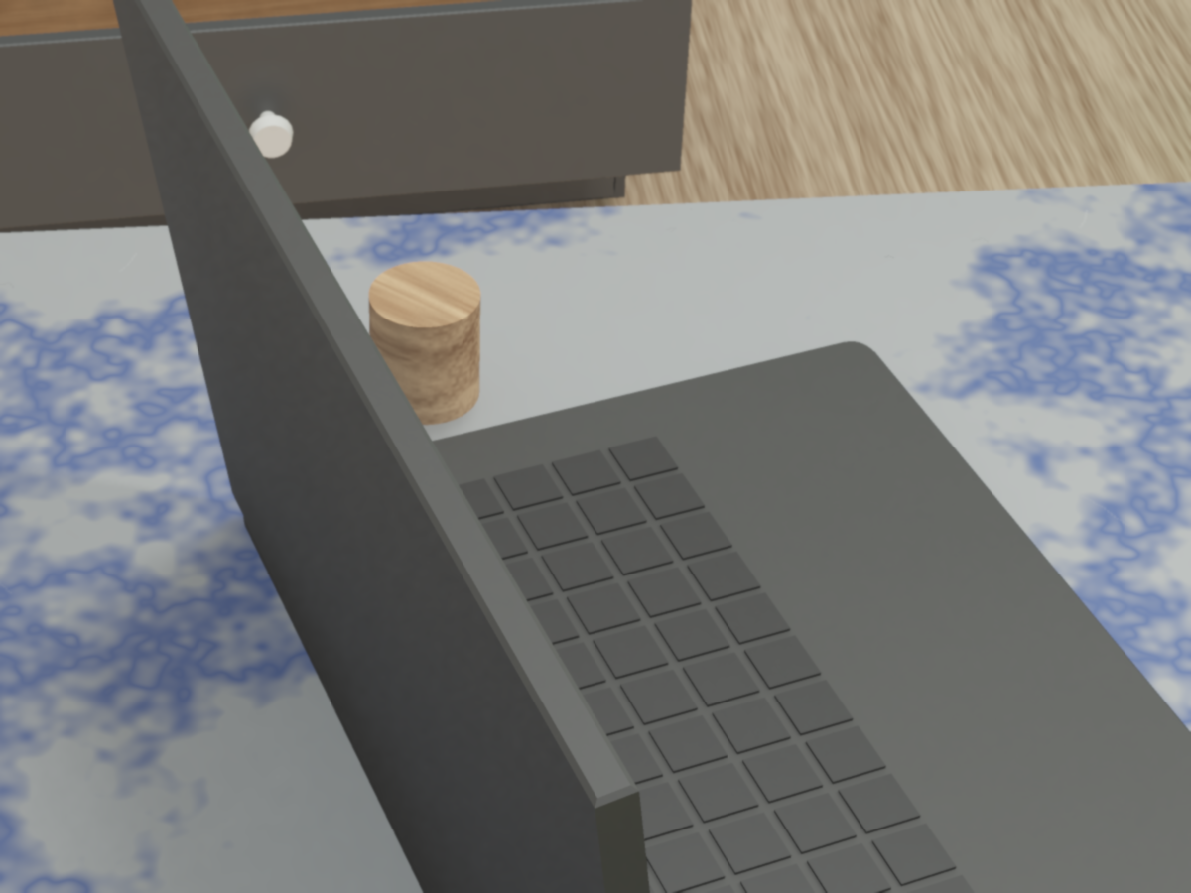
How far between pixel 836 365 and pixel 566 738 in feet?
1.339

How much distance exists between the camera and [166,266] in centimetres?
86.9

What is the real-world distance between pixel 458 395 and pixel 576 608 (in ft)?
0.353

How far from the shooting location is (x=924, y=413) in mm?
803

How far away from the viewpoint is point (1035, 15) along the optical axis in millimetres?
2232

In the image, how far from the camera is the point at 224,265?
617mm

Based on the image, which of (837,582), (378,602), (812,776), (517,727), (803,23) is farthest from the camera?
(803,23)

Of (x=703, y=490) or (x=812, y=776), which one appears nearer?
(x=812, y=776)

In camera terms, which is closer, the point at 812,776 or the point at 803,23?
the point at 812,776

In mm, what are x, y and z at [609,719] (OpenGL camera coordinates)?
(4, -74, -693)

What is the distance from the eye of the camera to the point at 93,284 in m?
0.859

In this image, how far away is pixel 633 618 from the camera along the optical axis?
724 mm

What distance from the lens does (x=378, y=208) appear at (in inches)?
76.14

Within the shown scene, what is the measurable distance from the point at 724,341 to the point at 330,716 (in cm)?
21.2

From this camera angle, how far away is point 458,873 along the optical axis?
587 millimetres

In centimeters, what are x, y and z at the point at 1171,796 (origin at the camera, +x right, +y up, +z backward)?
(15.3, -9.3, -68.0)

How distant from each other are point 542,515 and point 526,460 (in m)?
0.027
